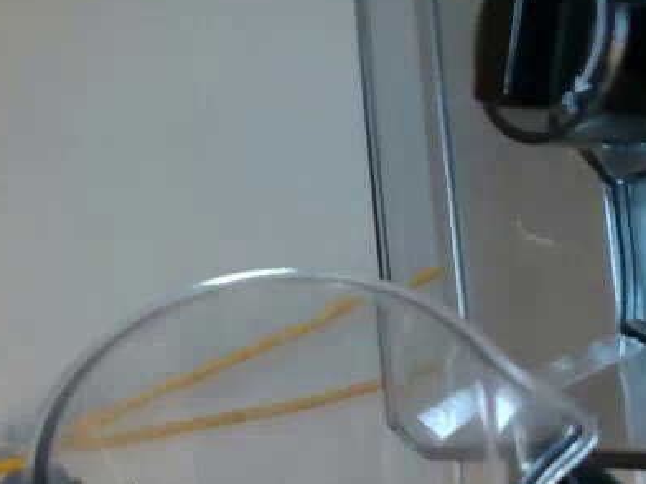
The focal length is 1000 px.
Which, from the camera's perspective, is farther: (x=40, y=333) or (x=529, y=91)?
(x=40, y=333)

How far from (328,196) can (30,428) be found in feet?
1.235

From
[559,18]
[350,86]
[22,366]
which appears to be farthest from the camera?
[350,86]

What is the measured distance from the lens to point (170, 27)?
3.235 ft

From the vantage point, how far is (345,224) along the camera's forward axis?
1034 millimetres

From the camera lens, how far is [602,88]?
0.506ft

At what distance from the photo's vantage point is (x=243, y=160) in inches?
39.31

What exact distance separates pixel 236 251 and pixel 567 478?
919 mm

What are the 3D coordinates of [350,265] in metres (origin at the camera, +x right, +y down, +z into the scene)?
(0.028, 0.025, 1.031)

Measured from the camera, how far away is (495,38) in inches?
6.41

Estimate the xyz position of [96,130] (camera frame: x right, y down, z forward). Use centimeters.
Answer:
(-21.4, -10.5, 94.4)

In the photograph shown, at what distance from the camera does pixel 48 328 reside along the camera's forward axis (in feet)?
2.938

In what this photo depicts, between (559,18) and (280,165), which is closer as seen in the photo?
(559,18)

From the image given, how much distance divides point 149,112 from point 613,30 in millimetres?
846

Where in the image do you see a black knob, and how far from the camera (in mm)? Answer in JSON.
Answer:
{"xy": [547, 30], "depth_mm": 160}

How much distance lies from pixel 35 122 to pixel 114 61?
9.8cm

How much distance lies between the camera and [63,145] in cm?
92.9

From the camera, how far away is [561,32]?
16.0 centimetres
